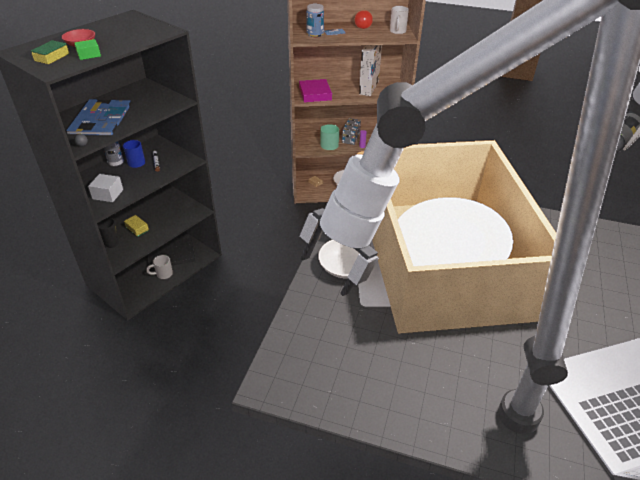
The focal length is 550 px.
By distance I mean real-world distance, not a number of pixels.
the spot at column 439, row 171 → the spot at column 510, row 220 length: 0.2 m
the plate at column 454, row 232 → the spot at column 621, row 304 length: 0.4 m
the spot at column 443, row 290 → the spot at column 499, row 212 length: 0.3 m
camera range to the plate at column 454, row 232: 1.2 m
the spot at column 499, row 212 distance to camera: 1.2 m
range to the spot at column 439, row 171: 1.3 m
depth reading for the spot at column 406, row 160: 1.3 m
range to the spot at column 443, row 290: 1.0 m
